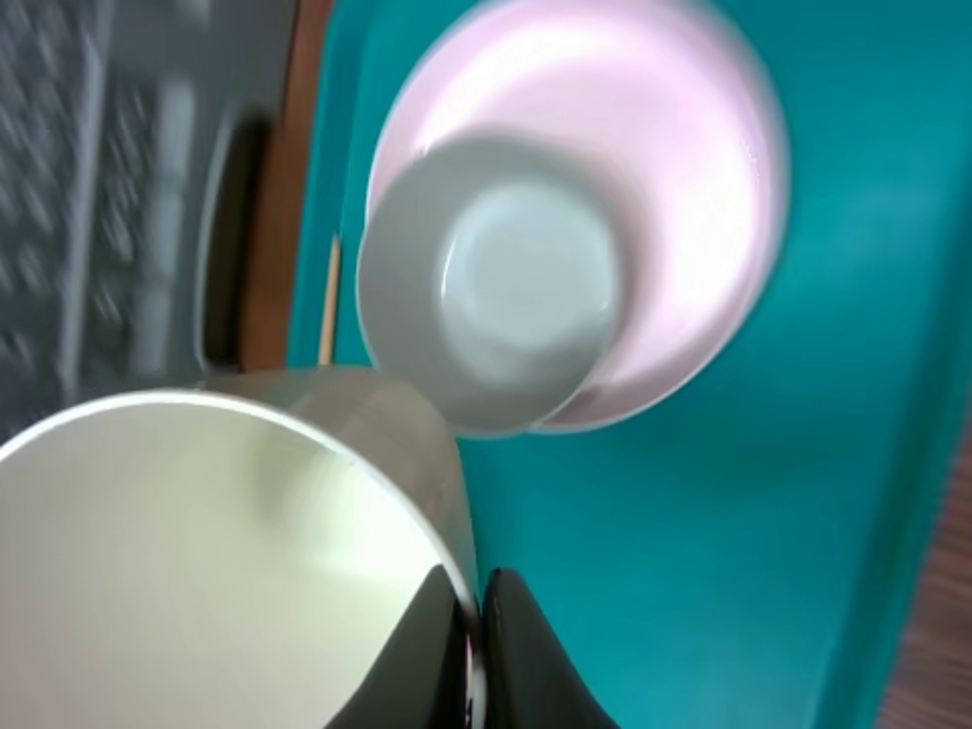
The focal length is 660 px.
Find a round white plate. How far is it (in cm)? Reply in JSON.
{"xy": [701, 165], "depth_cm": 25.7}
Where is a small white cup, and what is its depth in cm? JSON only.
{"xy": [175, 588], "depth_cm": 11.7}
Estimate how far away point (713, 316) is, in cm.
25.2
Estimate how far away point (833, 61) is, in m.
0.238
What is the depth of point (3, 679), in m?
0.091
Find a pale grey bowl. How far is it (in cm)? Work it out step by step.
Location: (529, 284)
Opposite edges: (387, 194), (594, 363)
Span in pixels = sqrt((594 - 387)**2 + (363 - 194)**2) = 267 px
Actual span ~ 11.5 cm
Distance = focal length * actual span / span in pixels = 660 * 11.5 / 267 = 28.4 cm
